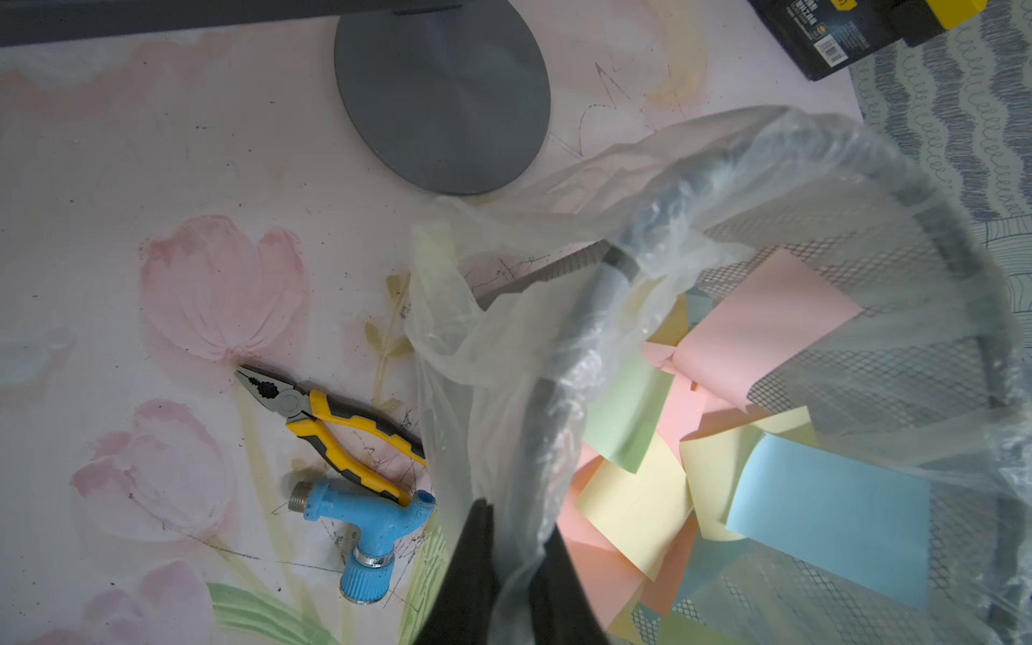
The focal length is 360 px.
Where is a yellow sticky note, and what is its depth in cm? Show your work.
Pixel: (636, 507)
Endpoints: (609, 541), (681, 469)
Size in pixels = sqrt((681 - 609)^2 + (541 - 469)^2) = 102 px
Actual size: about 5.8 cm
Depth = focal length * actual size / size in pixels = 360 * 5.8 / 102 = 20.5 cm
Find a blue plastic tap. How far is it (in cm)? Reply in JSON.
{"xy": [385, 520], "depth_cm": 29.2}
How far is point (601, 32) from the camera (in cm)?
39.5
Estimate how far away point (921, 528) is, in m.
0.169
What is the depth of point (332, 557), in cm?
30.2
